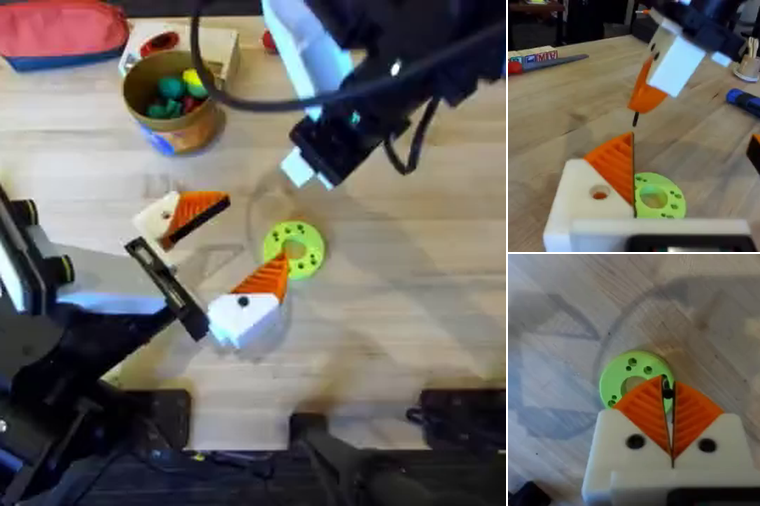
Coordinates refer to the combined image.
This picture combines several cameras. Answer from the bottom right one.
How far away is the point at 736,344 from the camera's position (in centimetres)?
27.6

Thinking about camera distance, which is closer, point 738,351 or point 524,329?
point 738,351

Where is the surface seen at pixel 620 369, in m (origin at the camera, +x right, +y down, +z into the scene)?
(-0.015, -0.011, 0.290)

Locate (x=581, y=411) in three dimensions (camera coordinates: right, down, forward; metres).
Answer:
(-0.066, 0.040, 0.339)

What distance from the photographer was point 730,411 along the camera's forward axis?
30.3 centimetres

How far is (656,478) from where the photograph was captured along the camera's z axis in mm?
104

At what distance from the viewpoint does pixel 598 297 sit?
11.32 inches

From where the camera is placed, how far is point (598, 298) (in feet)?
0.943

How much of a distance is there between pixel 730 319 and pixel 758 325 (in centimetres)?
3.2

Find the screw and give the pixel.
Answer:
[665, 390]

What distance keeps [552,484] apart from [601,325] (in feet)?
0.795

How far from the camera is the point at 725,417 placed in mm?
151

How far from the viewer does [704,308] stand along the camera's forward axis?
27.0 centimetres

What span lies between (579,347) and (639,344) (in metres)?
0.071

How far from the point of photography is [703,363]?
29.0 centimetres

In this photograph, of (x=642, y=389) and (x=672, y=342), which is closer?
(x=642, y=389)

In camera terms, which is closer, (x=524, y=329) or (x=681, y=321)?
(x=681, y=321)

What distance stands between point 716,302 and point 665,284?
0.057m
